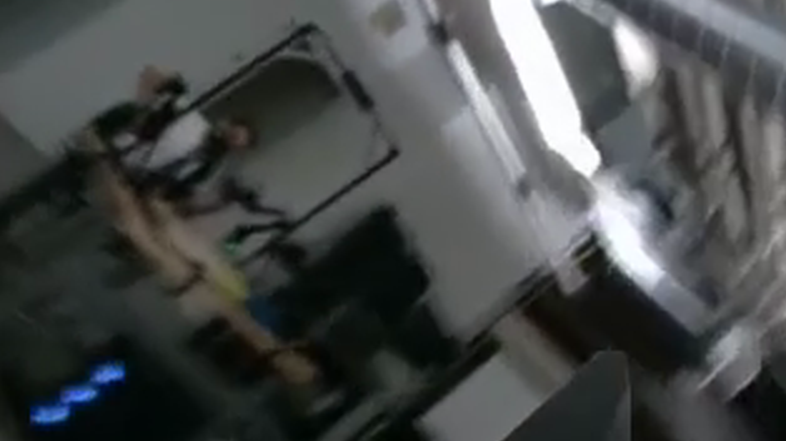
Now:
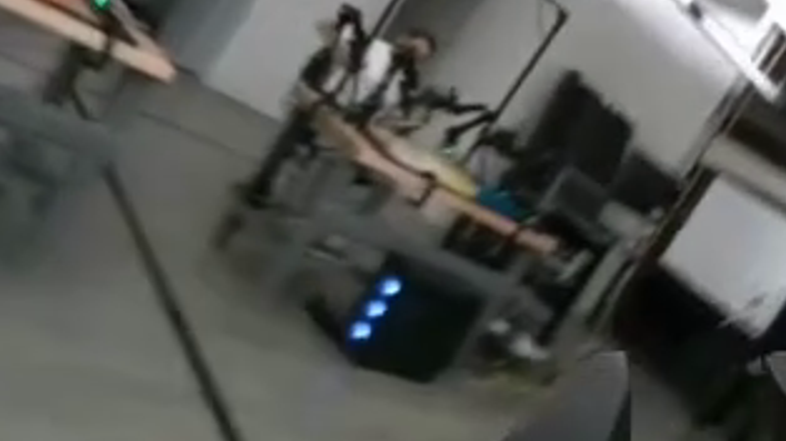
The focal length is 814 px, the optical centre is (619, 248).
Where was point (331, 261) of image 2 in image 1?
[43, 329]
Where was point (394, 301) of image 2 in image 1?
[107, 390]
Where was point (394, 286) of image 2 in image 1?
[113, 374]
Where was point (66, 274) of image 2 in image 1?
out of view
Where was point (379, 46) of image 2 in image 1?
[193, 121]
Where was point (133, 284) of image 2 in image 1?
out of view
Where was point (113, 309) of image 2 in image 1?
out of view
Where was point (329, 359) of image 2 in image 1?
out of view
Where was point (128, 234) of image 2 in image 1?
out of view
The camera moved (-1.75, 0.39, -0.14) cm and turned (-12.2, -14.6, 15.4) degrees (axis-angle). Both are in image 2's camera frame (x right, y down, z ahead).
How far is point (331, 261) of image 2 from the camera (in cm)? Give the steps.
In image 1: (43, 329)
Lens distortion: small
Corrected for the turn = (43, 329) rotated by (12.2, 14.6, -15.4) degrees = (329, 261)
Shift in x = 329 - 331 = -2 px, too small to triangulate
Depth by eye ≈ 361.1 cm
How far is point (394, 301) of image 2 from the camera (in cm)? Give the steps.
In image 1: (107, 390)
Lens distortion: small
Corrected for the turn = (107, 390) rotated by (12.2, 14.6, -15.4) degrees = (394, 298)
Shift in y = 298 - 301 = -3 px, too small to triangulate
Depth by eye ≈ 342.7 cm
